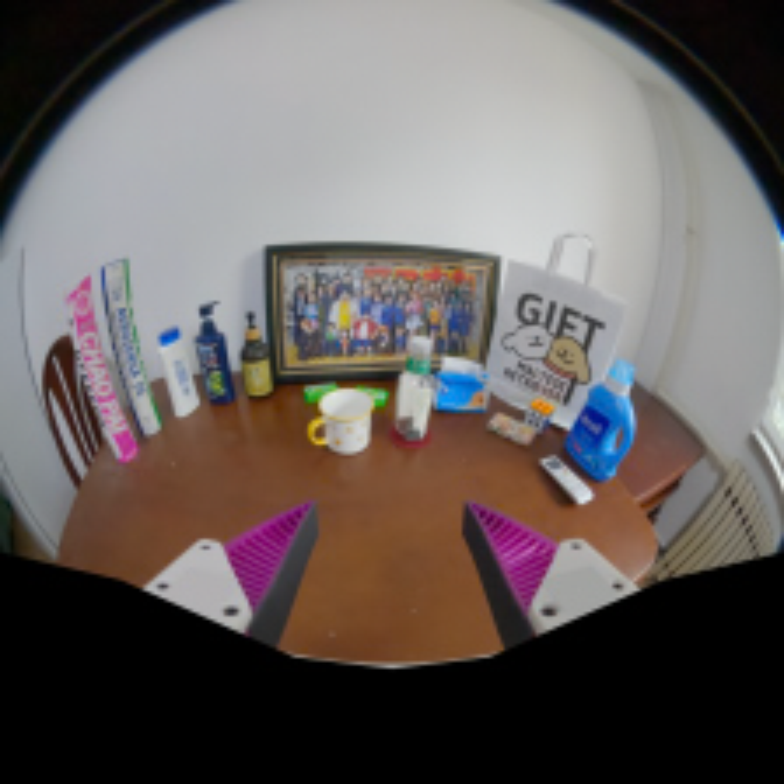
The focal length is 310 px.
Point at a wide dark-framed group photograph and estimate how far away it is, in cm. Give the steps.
Pixel: (383, 306)
Endpoints: (381, 248), (387, 374)
Size in pixels = √((387 - 381)² + (374 - 248)²) = 126 px
Real size ≈ 31.9 cm
Depth = focal length × real size / size in pixels = 310 × 31.9 / 126 = 78.5 cm
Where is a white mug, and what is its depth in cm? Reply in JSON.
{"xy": [344, 421], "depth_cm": 50.3}
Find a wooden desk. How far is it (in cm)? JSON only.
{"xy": [386, 526], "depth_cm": 42.4}
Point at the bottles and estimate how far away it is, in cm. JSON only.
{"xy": [215, 358], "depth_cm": 57.9}
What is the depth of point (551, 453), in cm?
58.7
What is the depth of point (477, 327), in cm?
81.2
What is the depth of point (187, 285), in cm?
62.3
